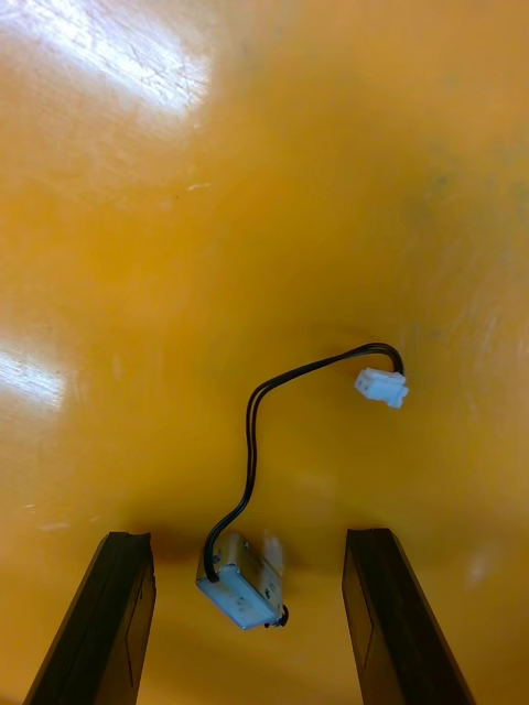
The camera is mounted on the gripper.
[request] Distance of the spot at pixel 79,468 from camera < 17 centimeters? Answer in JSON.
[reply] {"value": true}
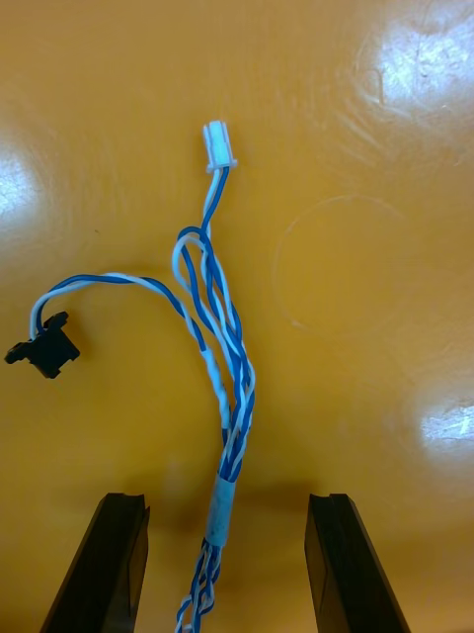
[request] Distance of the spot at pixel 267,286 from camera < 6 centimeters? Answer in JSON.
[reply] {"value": false}
